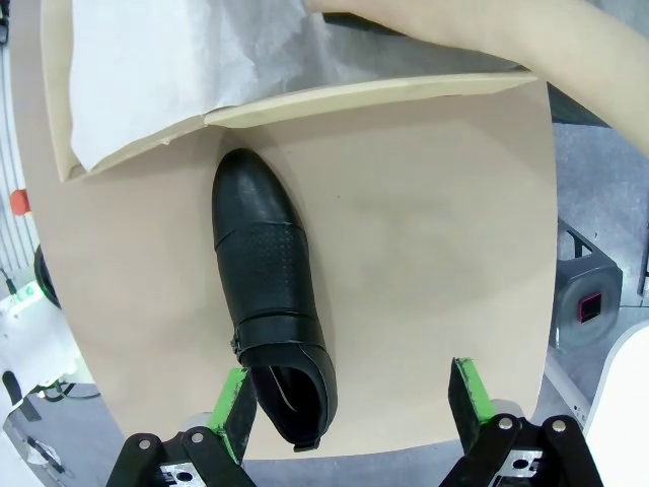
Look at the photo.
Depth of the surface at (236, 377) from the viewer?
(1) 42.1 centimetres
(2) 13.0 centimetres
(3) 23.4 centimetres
(2) 13.0 centimetres
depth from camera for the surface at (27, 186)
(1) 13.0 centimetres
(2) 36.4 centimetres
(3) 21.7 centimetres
(2) 36.4 centimetres
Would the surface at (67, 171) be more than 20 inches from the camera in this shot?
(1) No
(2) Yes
(1) No
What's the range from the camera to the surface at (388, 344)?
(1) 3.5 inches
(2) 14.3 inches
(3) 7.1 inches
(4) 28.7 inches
(2) 14.3 inches
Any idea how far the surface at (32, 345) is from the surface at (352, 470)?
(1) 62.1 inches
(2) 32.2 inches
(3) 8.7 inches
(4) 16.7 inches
(1) 62.1 inches
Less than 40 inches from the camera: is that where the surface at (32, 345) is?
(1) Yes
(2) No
(1) Yes
